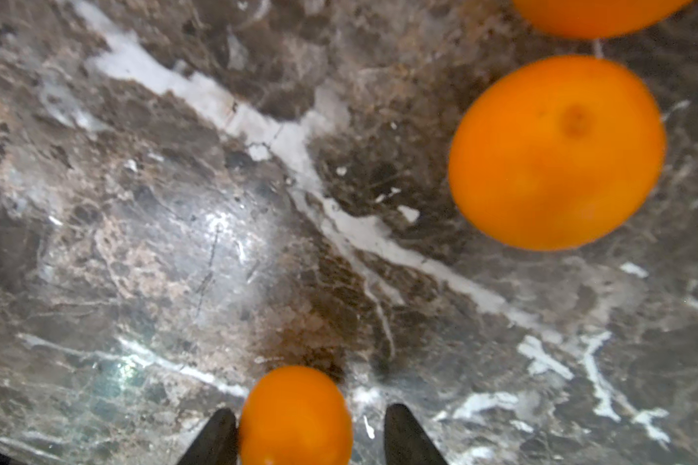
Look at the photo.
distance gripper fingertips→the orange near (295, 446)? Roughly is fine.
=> 13 mm
